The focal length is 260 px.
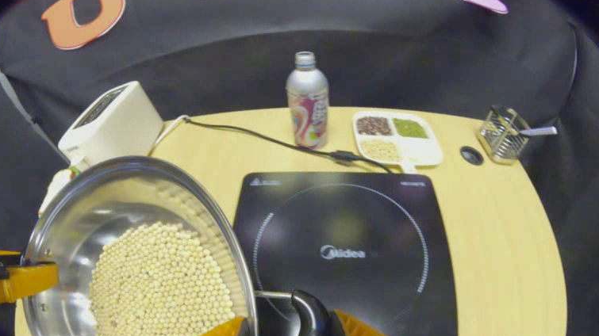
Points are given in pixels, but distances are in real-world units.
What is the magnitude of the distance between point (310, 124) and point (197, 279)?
31.8 cm

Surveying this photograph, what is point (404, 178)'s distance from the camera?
33.7 cm

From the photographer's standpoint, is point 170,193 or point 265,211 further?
point 265,211

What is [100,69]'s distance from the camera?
19.49 inches

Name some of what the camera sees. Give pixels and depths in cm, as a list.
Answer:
- induction cooktop (362, 213): 30.1 cm

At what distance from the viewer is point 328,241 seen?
27.7 centimetres

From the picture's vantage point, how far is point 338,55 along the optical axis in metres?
0.544

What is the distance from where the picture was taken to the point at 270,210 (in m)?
0.320

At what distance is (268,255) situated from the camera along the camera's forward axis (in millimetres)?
274

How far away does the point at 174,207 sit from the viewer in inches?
7.48

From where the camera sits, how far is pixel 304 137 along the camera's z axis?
1.455 feet

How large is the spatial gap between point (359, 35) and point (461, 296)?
588 millimetres

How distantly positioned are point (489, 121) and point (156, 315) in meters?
0.617

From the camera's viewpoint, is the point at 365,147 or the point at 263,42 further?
the point at 263,42

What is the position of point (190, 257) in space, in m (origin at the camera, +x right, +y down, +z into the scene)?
(-0.089, 0.080, 0.182)

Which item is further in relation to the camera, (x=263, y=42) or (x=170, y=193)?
(x=263, y=42)

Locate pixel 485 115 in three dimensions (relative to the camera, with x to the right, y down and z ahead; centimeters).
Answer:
(55.6, -21.8, 60.9)

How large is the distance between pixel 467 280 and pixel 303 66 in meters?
0.403
